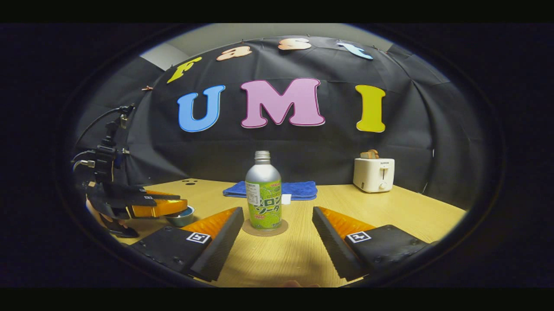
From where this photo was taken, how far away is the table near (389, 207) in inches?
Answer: The table near (389, 207) sits about 10.8 inches away.
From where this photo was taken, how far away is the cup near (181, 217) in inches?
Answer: The cup near (181, 217) sits about 8.2 inches away.
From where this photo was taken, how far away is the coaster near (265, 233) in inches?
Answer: The coaster near (265, 233) sits about 9.8 inches away.
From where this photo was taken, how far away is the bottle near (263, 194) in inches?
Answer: The bottle near (263, 194) sits about 9.2 inches away.
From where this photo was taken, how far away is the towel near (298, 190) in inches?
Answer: The towel near (298, 190) sits about 19.6 inches away.
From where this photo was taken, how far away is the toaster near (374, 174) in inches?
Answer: The toaster near (374, 174) sits about 15.7 inches away.
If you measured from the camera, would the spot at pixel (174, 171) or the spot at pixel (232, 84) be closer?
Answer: The spot at pixel (232, 84) is the nearer one.
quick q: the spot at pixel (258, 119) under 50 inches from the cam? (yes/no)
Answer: yes
